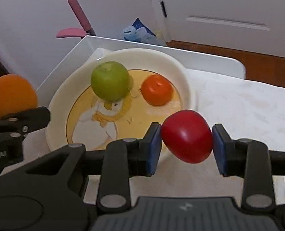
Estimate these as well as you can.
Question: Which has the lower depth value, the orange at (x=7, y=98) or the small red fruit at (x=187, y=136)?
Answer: small red fruit

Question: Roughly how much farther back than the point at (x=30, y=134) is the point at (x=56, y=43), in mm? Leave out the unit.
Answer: 544

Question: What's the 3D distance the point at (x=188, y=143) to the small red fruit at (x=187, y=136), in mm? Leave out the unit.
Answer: 4

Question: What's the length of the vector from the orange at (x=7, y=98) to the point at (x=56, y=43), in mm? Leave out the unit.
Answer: 785

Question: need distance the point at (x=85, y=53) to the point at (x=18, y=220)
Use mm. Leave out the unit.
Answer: 392

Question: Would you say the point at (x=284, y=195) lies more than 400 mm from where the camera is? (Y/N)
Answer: N

